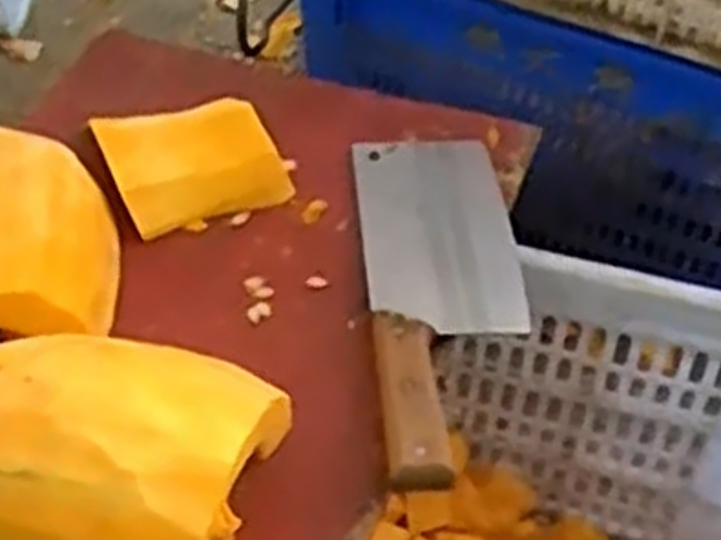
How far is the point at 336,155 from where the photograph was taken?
2.619 ft

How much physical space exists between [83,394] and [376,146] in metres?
0.319

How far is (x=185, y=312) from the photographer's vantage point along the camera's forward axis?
70.6cm

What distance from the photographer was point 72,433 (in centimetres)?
54.0

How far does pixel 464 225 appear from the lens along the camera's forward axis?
0.755 m

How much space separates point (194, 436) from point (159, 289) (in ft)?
0.623

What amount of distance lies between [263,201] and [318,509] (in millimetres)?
227

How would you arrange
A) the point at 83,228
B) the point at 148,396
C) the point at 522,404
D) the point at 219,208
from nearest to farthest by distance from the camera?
the point at 148,396 < the point at 83,228 < the point at 219,208 < the point at 522,404

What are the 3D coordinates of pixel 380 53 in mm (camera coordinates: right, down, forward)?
(15, -177, 999)

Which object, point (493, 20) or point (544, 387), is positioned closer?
point (544, 387)

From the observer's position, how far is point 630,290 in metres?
0.753

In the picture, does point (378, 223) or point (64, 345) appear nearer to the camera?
point (64, 345)

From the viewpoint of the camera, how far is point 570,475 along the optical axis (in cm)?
87.9

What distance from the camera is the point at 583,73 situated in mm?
919

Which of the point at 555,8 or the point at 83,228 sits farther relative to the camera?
the point at 555,8

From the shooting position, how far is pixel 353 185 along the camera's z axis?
78.6cm

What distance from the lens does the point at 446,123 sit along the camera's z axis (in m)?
0.833

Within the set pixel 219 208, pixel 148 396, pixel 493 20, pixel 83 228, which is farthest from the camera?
pixel 493 20

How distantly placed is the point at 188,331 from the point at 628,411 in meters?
0.308

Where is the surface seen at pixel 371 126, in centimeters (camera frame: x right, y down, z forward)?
(0.7, -9.6, 81.9)

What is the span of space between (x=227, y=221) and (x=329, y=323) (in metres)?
0.104

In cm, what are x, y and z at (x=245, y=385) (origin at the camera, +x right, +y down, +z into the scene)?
(-5.6, 5.6, 58.0)

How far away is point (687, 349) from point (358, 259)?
0.694 ft
